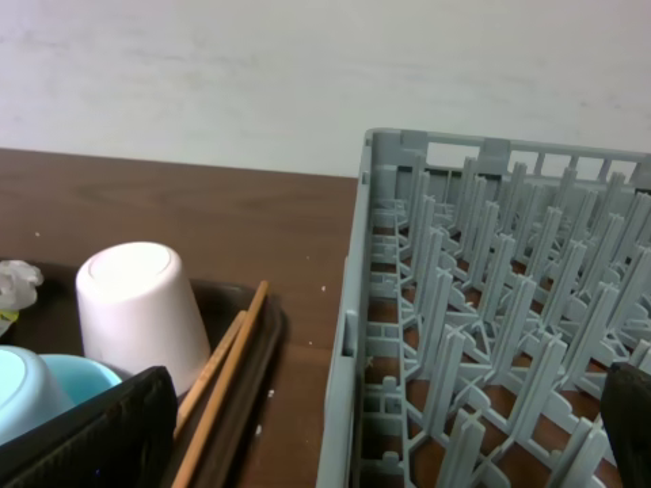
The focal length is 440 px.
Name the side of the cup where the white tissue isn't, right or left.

right

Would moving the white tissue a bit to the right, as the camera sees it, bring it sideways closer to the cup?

yes

